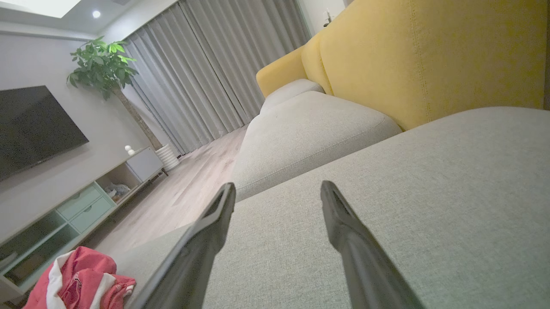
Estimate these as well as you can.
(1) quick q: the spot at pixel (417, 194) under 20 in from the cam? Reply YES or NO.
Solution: YES
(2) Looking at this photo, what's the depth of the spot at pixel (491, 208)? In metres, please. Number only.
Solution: 0.199
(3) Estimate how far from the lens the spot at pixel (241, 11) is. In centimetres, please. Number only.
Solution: 301.8
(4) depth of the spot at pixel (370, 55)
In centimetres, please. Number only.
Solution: 63.9
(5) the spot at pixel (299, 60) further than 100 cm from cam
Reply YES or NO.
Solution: YES
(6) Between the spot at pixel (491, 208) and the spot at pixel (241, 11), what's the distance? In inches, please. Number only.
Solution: 147.5
